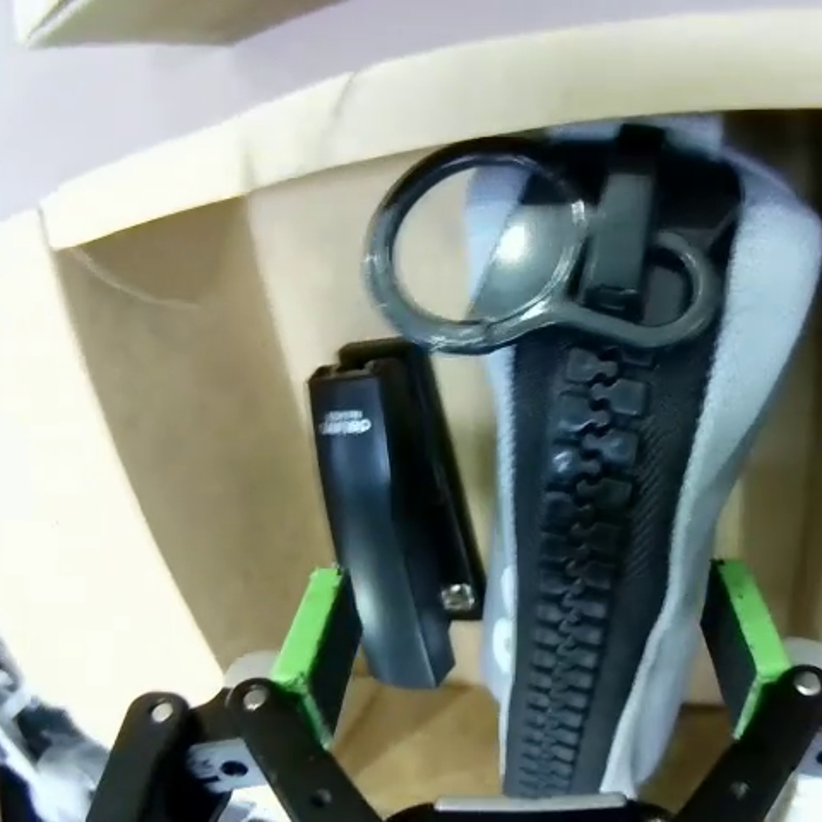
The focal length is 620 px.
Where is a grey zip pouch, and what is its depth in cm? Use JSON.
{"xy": [600, 512], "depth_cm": 10.5}
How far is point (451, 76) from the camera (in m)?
0.085
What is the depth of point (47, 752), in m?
1.511
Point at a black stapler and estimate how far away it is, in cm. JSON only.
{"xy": [386, 512], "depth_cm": 18.5}
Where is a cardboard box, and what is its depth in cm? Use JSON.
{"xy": [153, 430], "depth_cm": 16.4}
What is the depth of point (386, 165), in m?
0.178
